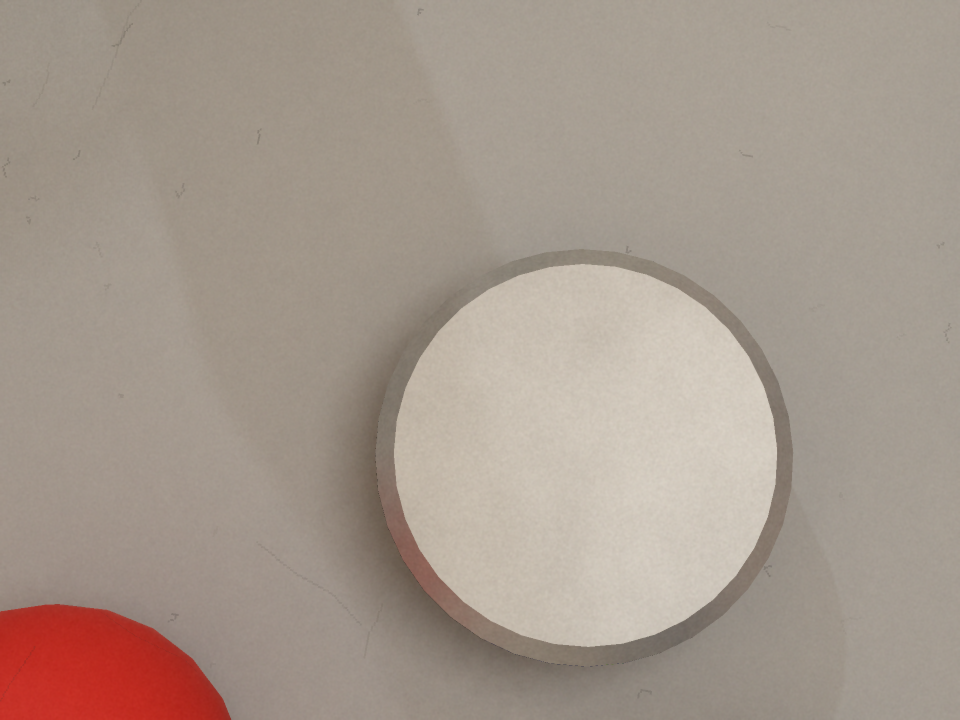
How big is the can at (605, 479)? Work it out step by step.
Real span ≈ 8.4 cm
Endpoints: (436, 310), (731, 605)
Span in the image = sqrt((731 - 436)^2 + (605 - 310)^2) = 417 px
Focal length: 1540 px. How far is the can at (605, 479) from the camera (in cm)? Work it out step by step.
Depth = focal length * real span / span in the image = 1540 * 8.4 / 417 = 31.0 cm
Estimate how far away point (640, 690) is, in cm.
33.6
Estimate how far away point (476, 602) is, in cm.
30.4
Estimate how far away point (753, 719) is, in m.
0.335
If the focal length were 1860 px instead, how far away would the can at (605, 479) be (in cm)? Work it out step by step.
Depth = focal length * real span / span in the image = 1860 * 8.4 / 417 = 37.5 cm
